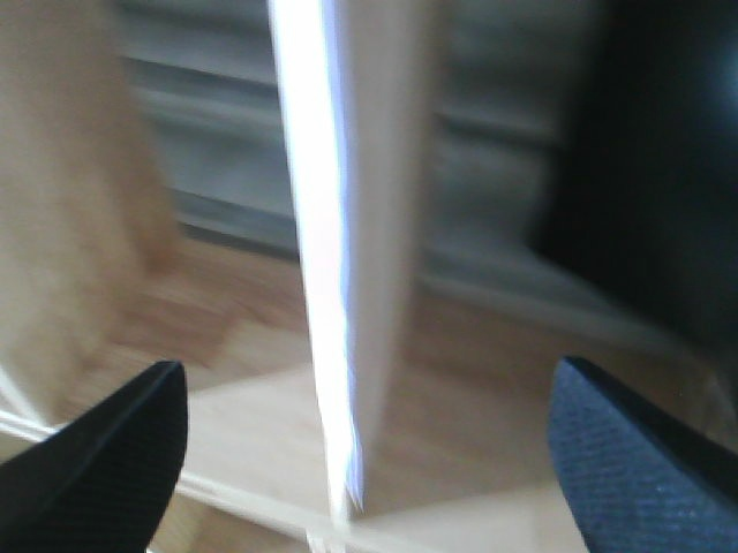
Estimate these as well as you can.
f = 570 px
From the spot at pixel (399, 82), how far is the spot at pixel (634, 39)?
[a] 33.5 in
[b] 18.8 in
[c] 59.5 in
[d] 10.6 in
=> d
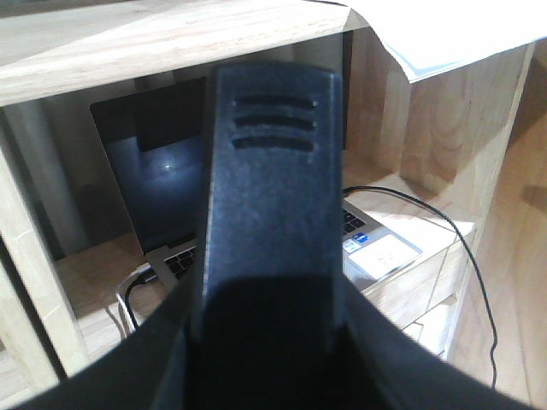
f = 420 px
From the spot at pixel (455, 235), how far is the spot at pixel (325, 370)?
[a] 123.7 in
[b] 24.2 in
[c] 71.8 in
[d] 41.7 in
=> b
